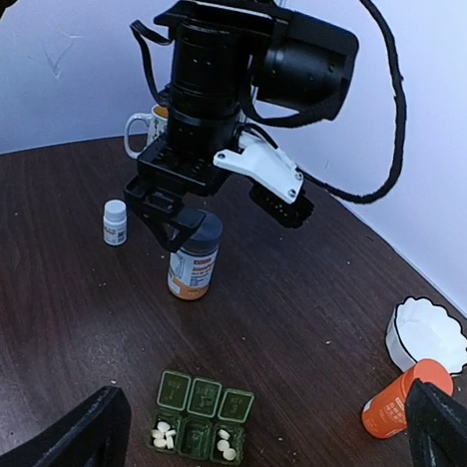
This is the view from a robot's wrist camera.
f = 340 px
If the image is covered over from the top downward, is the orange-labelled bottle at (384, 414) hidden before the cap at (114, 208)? no
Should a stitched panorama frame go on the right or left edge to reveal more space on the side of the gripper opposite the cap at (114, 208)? right
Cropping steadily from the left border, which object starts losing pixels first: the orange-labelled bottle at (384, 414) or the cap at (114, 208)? the cap
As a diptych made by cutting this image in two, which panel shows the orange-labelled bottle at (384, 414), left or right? right
